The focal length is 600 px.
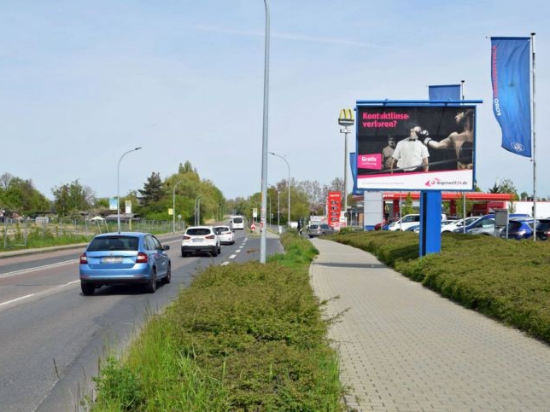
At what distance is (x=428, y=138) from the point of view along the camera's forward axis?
20.2m

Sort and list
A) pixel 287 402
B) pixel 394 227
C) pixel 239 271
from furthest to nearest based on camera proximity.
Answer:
pixel 394 227 > pixel 239 271 > pixel 287 402

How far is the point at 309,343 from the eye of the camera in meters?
6.18

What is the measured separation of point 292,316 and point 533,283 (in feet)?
18.1

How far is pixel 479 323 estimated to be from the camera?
9.98 m

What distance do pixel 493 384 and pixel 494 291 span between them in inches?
196

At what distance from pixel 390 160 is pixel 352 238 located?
20774mm

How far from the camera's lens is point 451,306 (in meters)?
12.0

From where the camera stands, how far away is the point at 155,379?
508cm

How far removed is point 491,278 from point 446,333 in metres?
3.02

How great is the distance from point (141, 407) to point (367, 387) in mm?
2370

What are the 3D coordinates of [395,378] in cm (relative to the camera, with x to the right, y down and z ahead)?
(127, 182, 641)

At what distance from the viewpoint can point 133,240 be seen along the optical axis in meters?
15.1

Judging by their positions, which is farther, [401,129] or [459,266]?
[401,129]

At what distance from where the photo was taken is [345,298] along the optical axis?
521 inches

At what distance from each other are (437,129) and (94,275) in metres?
12.1

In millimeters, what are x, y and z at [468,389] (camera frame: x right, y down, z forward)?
(1889, 1796, 5974)

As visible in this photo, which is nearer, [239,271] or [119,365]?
[119,365]

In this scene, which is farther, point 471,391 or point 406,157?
point 406,157

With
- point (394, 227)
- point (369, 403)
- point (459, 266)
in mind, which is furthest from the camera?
point (394, 227)

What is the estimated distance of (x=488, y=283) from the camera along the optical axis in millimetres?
11543

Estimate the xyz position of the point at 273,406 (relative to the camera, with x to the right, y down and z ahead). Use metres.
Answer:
(-0.01, 1.52, 4.57)

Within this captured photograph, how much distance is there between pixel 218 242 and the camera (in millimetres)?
32432
